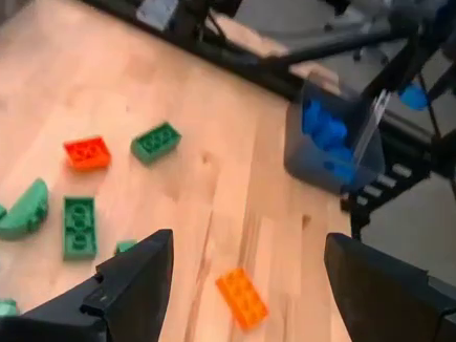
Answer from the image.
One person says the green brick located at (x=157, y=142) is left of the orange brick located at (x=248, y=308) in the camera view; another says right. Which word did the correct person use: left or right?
Left
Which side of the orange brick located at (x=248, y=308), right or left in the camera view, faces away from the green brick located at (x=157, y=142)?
Right
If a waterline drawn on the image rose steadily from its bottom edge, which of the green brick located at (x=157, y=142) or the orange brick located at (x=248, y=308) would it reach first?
The orange brick
